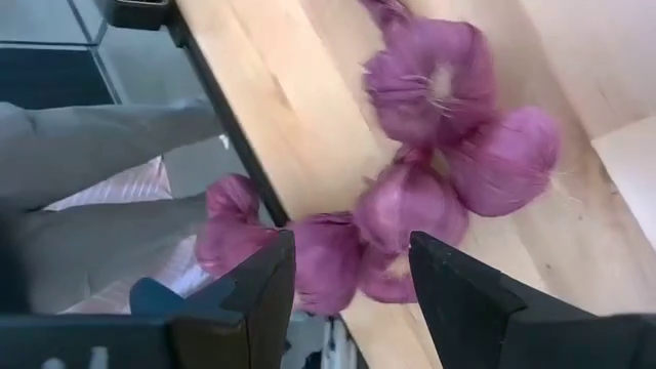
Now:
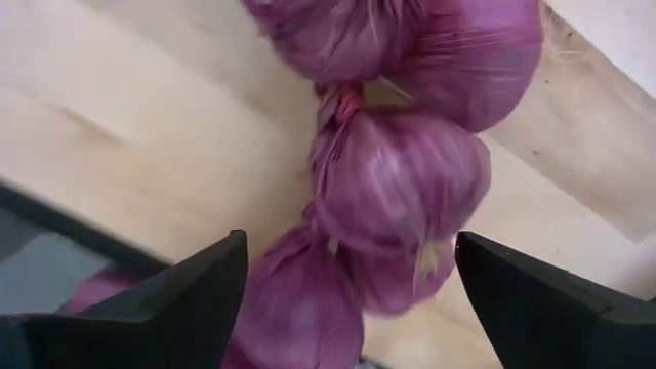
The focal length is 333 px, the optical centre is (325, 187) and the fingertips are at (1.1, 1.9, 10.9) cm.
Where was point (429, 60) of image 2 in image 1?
[463, 154]
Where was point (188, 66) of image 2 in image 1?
[346, 86]
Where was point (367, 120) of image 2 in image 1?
[406, 169]
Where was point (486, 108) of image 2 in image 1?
[481, 201]
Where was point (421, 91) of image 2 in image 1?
[453, 171]
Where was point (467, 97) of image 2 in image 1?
[470, 188]
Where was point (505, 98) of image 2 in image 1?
[494, 201]
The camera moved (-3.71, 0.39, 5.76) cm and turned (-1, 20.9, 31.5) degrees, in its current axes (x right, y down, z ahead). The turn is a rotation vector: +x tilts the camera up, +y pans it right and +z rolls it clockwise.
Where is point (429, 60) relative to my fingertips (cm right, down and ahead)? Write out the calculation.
In image 1: (463, 154)
Lens distortion: small
Corrected for the turn = (463, 154) rotated by (1, -20.9, -31.5) degrees = (304, 119)
Disparity in x = 304 − 429 = -125 px
Pixels from centre = 304 − 325 = -21 px
Depth = (focal length × move right − pixels from centre × move ahead) / disparity = (333 × (-3.71) − (-21) × 5.76) / (-125) = (-1235.43 − (-120.96)) / (-125) = -1114.47 / (-125) = 8.9 cm
Right of the camera = (x − centre x) × depth / focal length = (429 − 325) × 8.9 / 333 = 2.8 cm
Down from the camera = (y − centre y) × depth / focal length = (60 − 187) × 8.9 / 333 = -3.4 cm
From the fingertips = (right, down, depth) − fingertips = (2.8, -3.4, 8.9) − (1.1, 1.9, 10.9) = (1.7, -5.3, -2.0) cm
Between the fingers? no
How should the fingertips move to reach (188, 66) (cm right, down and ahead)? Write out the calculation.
In image 1: (346, 86)
Lens distortion: small
Corrected for the turn = (346, 86) rotated by (1, -20.9, -31.5) degrees = (163, 111)
Disparity in y = 111 − 66 = 45 px
Pixels from centre = 111 − 187 = -76 px
Depth = (focal length × move down − pixels from centre × move ahead) / disparity = (333 × 0.39 − (-76) × 5.76) / 45 = (129.87 − (-437.76)) / 45 = 567.63 / 45 = 12.6 cm
Right of the camera = (x − centre x) × depth / focal length = (188 − 325) × 12.6 / 333 = -5.2 cm
Down from the camera = (y − centre y) × depth / focal length = (66 − 187) × 12.6 / 333 = -4.6 cm
From the fingertips = (right, down, depth) − fingertips = (-5.2, -4.6, 12.6) − (1.1, 1.9, 10.9) = (-6.3, -6.5, 1.7) cm
Between the fingers? no
